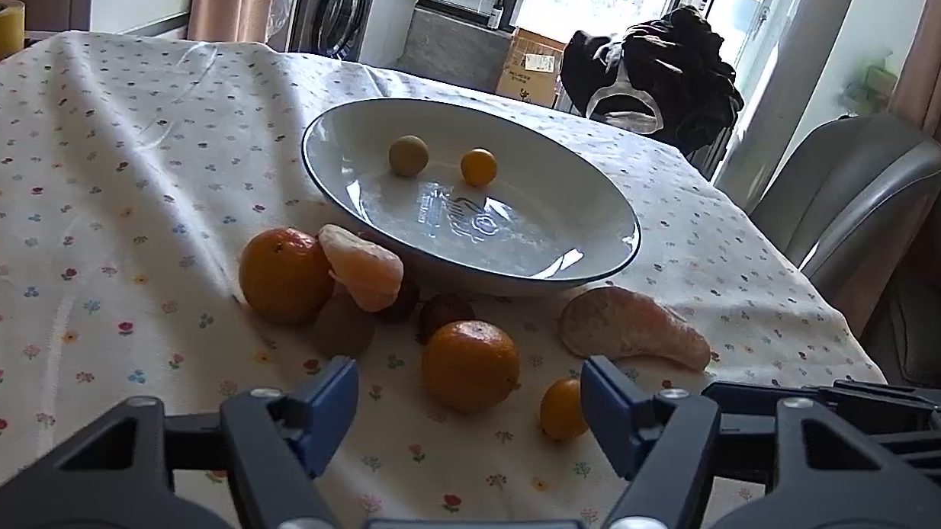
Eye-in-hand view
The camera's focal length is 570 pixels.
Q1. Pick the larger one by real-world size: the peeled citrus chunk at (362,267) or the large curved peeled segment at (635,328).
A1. The large curved peeled segment

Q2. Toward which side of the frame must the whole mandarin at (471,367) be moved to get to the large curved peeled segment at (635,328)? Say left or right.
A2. Right

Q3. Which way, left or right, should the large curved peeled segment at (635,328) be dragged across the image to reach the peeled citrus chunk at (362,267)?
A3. Left

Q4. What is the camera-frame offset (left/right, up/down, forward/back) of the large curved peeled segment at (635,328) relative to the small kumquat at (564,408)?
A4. 5 centimetres to the right / 2 centimetres up / 7 centimetres forward

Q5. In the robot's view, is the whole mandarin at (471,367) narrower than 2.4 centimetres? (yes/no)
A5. No

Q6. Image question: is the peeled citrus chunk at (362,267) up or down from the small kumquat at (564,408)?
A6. Up

